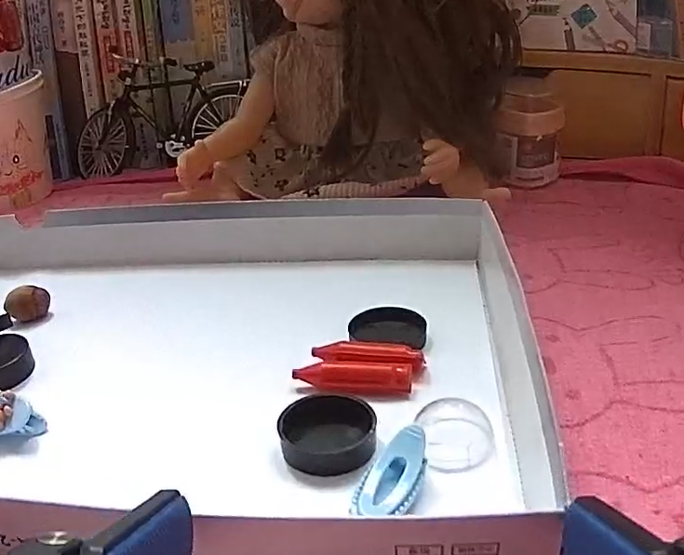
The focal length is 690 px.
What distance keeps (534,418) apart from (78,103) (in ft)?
1.61

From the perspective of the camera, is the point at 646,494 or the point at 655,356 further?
the point at 655,356

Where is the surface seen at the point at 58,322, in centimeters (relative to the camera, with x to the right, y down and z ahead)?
(-14.2, 2.0, 32.6)

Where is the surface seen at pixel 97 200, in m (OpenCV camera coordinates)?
(-0.186, -0.061, 0.504)

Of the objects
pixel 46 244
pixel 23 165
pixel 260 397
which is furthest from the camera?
pixel 23 165

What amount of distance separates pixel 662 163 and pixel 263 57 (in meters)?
0.30

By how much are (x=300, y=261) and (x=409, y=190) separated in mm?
104

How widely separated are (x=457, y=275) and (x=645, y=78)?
0.859 feet

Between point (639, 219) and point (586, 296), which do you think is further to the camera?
point (639, 219)

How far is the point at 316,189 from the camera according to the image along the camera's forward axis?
0.44 meters

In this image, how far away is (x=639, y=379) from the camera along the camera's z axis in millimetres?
260

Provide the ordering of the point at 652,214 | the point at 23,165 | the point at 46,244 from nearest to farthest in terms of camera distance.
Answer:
the point at 46,244 → the point at 652,214 → the point at 23,165

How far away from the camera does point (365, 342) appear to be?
29.1 centimetres

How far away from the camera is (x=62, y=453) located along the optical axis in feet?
0.77

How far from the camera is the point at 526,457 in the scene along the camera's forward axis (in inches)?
8.25

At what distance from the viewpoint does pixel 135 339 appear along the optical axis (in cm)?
30.5

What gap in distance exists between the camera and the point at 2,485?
220 mm

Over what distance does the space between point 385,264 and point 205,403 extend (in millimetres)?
136

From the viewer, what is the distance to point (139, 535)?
0.340 ft

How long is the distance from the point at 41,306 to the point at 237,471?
0.523 feet

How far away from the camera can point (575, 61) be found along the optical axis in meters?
0.48

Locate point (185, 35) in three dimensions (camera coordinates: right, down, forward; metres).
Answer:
(-0.131, -0.202, 0.543)
